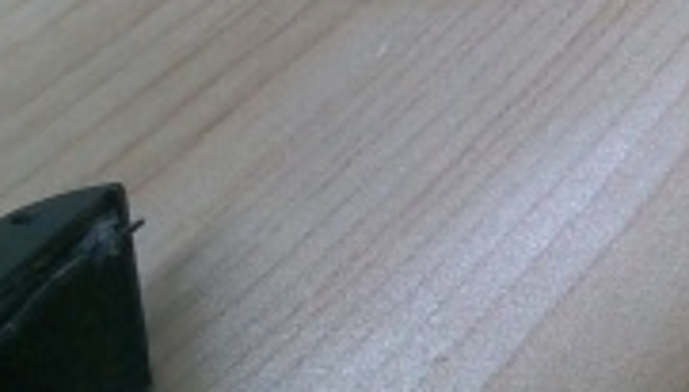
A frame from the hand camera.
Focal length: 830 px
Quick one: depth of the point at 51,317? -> 7.3 centimeters
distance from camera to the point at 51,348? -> 7.3 centimeters
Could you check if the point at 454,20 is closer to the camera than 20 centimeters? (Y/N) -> Y
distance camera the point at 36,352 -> 7.1 centimeters
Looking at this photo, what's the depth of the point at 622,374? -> 9.2 centimeters
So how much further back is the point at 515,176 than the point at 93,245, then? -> 2.5 centimeters
